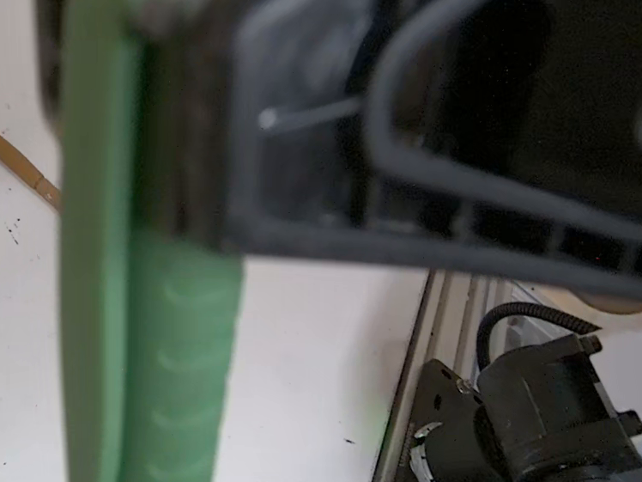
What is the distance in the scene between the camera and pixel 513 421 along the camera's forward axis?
41.9 cm

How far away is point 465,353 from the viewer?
2.032 feet

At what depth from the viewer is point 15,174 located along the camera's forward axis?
0.407 metres

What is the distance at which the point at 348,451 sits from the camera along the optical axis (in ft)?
1.518

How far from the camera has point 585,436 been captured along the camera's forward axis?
404 millimetres

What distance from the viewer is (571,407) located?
413 mm
